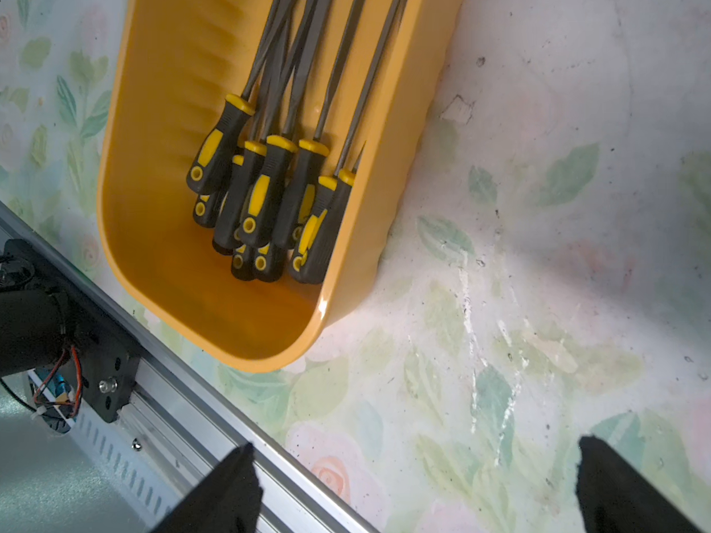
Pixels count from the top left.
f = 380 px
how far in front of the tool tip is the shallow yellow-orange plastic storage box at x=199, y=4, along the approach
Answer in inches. 7.1in
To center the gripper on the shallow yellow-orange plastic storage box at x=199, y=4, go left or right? Left
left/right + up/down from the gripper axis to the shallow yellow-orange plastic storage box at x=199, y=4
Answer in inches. 4.6in left, 3.9in up
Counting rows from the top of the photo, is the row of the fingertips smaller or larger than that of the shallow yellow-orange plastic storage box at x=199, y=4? Larger
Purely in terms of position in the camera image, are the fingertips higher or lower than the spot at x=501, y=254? Lower
